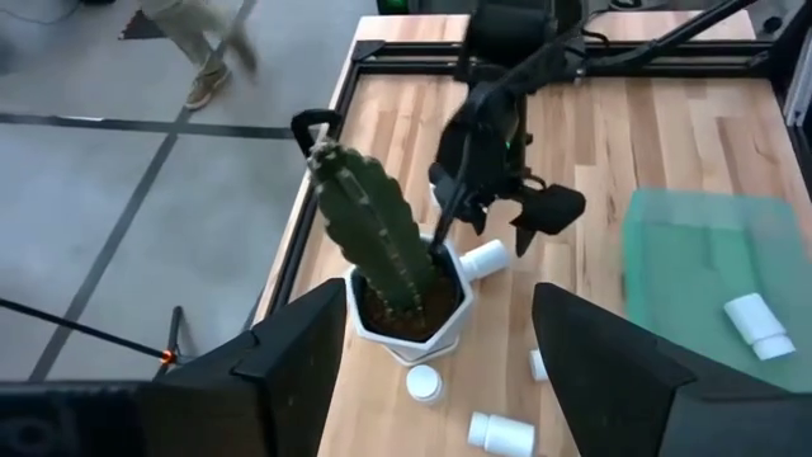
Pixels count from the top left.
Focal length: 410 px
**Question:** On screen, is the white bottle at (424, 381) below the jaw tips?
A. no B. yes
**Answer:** B.

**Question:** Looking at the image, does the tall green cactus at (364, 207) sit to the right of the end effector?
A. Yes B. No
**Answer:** B.

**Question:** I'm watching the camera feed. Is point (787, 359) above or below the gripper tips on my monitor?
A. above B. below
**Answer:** B.

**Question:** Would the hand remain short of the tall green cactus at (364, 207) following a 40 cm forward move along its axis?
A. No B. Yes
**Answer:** A.

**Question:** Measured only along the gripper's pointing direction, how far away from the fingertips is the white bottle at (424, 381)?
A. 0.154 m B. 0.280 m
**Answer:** B.

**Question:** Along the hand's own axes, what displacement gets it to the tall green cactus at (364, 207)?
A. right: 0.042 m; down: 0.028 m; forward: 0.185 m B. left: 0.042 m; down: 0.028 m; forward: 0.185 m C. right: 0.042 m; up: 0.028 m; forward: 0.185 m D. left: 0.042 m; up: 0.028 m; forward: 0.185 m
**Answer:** B.

